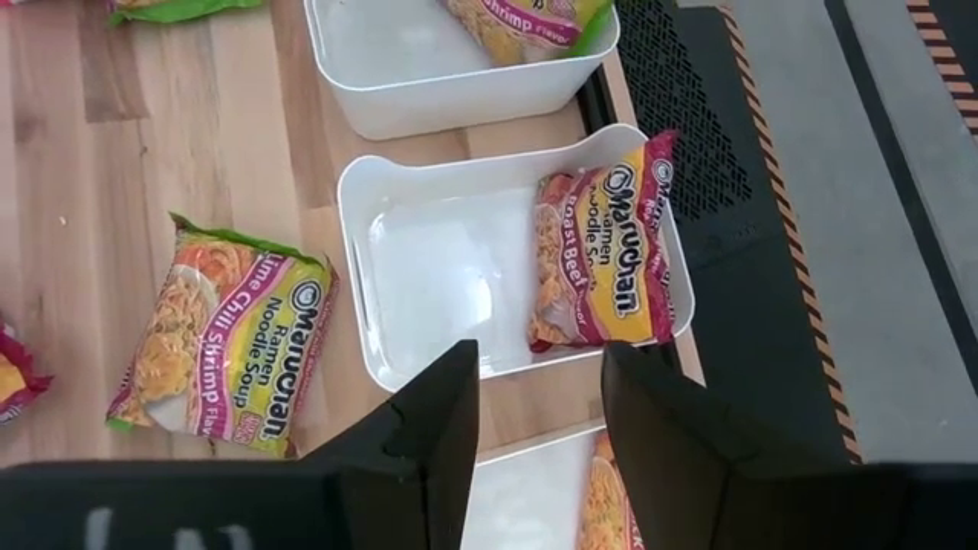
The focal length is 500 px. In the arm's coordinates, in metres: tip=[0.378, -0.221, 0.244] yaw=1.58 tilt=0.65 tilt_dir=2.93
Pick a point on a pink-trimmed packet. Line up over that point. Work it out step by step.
Pink-trimmed packet: pixel (602, 260)
Where the gripper would land: (452, 397)
Offset right in the image ≈ 0.078 m
Offset up in the image ≈ 0.076 m
Image right, in the arm's axes = (cos(yaw), sin(yaw)) = (cos(1.58), sin(1.58)) = (-0.009, 1.000)
Image up, in the arm's axes = (-sin(yaw), cos(yaw)) = (-1.000, -0.009)
Move = offset right × image right + offset up × image up = 0.078 × (-0.009, 1.000) + 0.076 × (-1.000, -0.009) = (-0.077, 0.077) m
New position = tip + move = (0.378, -0.221) + (-0.077, 0.077) = (0.301, -0.144) m
Distance to move = √((-0.077)² + 0.077²) = 0.109 m
Lined up to begin with (within 0.02 m)? 0.109 ≥ 0.02, so no
